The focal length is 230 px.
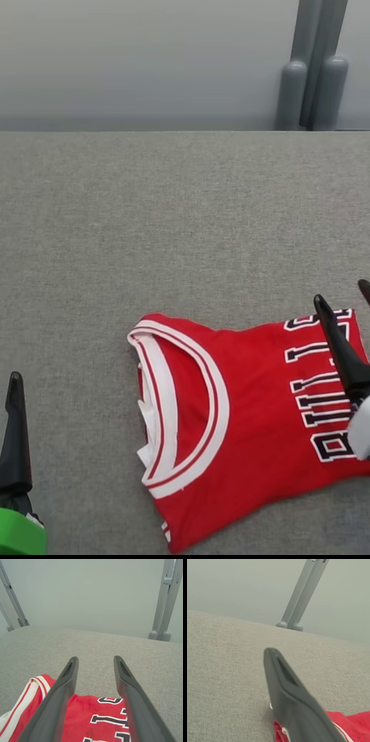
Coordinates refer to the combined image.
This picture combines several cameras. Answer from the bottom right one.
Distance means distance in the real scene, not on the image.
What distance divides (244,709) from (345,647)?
31.9 cm

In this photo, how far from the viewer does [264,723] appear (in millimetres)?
275

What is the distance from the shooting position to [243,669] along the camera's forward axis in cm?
33.8

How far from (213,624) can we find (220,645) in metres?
0.067

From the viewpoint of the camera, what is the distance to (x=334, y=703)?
0.354 m

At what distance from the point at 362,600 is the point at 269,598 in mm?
295

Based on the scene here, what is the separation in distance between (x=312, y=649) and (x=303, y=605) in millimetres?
339

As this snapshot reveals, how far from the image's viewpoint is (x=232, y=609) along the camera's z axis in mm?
729

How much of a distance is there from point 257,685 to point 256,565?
451 mm

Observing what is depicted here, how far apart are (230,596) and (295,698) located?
2.159 ft

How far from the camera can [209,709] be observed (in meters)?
0.258

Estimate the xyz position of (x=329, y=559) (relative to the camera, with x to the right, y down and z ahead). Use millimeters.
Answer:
(140, -256, 714)

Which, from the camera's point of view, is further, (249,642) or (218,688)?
(249,642)

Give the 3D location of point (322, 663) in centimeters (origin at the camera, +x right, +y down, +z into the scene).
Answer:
(7.1, 2.3, 43.4)

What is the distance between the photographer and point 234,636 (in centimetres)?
40.6

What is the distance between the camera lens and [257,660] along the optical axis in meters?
0.370

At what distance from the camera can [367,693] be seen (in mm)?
409

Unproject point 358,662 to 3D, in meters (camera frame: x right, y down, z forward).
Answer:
(0.142, 0.023, 0.491)

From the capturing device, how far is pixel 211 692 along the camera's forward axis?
278mm
